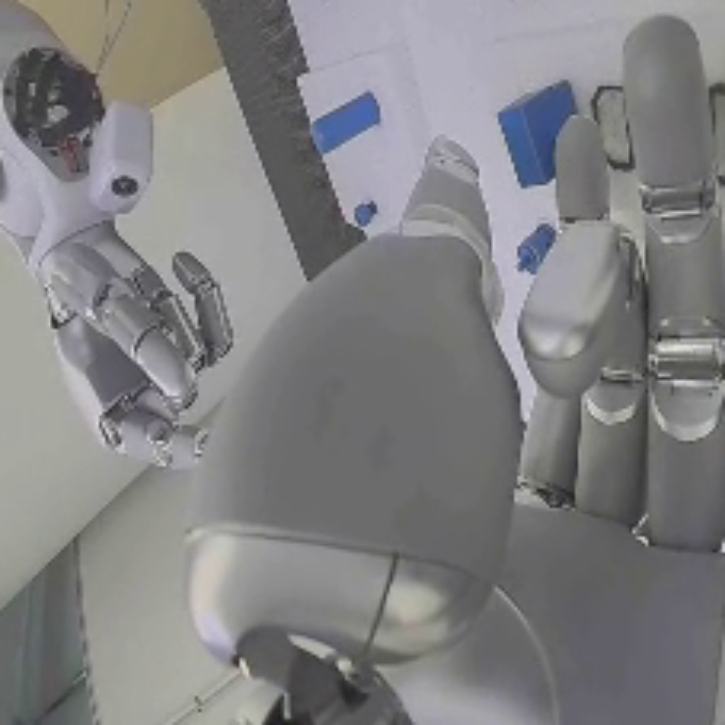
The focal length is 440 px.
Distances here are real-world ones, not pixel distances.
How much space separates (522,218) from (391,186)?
9.7 cm

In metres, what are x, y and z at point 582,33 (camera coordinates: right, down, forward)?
(0.060, -0.076, 0.097)

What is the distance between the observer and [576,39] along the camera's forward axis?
10.0cm

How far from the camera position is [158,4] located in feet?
3.80

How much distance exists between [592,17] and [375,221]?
8.39 inches

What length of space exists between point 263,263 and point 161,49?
722mm

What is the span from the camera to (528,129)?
10.8cm

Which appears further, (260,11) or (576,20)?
(260,11)

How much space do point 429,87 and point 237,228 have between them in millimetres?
1509

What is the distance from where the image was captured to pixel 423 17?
0.522 feet

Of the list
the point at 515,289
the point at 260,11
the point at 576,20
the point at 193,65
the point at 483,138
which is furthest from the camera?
the point at 193,65

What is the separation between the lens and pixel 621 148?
104 mm

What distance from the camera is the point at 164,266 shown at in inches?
57.57

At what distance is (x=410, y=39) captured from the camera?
0.17 meters

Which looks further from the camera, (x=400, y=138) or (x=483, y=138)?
(x=400, y=138)

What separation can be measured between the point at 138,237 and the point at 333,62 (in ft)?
4.47

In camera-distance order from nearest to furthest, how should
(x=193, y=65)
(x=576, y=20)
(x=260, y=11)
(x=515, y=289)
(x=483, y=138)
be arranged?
(x=576, y=20)
(x=483, y=138)
(x=515, y=289)
(x=260, y=11)
(x=193, y=65)

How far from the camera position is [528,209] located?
0.553 ft

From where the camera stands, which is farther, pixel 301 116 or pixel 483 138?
pixel 301 116

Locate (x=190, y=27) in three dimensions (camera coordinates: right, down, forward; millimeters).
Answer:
(-632, -833, 1247)

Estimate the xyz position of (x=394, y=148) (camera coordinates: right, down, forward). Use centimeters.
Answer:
(1.4, -9.2, 22.3)

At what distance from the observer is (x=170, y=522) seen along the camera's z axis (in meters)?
1.48

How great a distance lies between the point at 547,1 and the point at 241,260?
162.0cm
